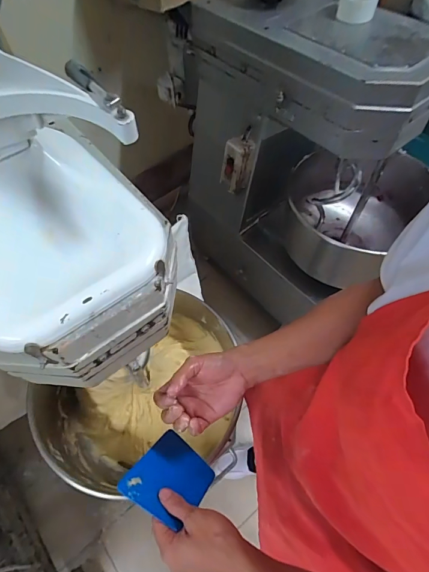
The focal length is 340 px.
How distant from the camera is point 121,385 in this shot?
81.8cm

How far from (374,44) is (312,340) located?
0.692 meters

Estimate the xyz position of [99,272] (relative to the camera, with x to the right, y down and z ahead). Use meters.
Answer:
(-0.152, -0.017, 0.444)

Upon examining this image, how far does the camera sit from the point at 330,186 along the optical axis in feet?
4.135

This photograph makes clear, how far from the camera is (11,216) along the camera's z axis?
1.491 feet

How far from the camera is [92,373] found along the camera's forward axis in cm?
51.0

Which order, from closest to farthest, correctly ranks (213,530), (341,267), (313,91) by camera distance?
(213,530) → (313,91) → (341,267)

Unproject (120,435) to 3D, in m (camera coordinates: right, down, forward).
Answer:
(-0.235, 0.374, 0.832)

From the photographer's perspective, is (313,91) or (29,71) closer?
(29,71)

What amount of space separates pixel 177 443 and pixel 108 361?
6.31 inches

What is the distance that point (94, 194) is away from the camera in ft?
1.641

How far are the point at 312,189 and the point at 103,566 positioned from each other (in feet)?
5.042

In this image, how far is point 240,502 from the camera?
4.085ft

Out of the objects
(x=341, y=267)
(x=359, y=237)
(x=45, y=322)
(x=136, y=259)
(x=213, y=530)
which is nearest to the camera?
(x=213, y=530)

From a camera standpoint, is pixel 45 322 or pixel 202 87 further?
pixel 202 87

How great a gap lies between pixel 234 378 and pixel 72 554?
48.00 inches

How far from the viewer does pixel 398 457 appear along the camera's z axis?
0.220m

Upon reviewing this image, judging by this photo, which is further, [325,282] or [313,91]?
[325,282]

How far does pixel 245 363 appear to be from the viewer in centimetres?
46.1

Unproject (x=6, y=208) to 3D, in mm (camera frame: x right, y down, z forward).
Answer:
(-280, -104, 453)

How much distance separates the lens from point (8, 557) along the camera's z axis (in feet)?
3.511

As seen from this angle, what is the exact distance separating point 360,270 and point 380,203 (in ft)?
1.083

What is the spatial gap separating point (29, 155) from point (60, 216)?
0.299 ft
